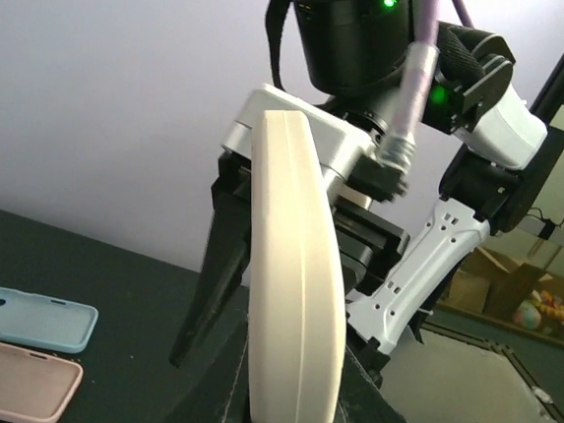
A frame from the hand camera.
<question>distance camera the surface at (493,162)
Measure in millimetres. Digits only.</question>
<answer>416</answer>
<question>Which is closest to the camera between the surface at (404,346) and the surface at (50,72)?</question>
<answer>surface at (50,72)</answer>
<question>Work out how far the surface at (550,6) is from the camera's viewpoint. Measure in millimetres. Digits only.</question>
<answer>621</answer>
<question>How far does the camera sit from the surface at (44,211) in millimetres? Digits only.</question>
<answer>688</answer>
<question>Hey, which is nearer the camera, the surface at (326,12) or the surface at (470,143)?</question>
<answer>surface at (326,12)</answer>
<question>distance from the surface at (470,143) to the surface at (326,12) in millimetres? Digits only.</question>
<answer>236</answer>
